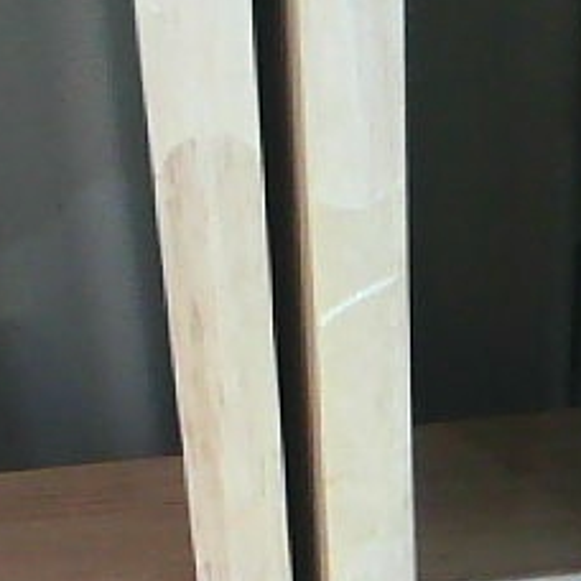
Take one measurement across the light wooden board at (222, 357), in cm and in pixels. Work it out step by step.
Physical size: about 1.9 cm
Edge pixels: (175, 361), (274, 353)
Size in the image = sqrt((274 - 175)^2 + (361 - 353)^2) = 99 px
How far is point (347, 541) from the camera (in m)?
0.244
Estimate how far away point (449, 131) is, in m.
0.568
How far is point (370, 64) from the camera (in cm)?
20.3
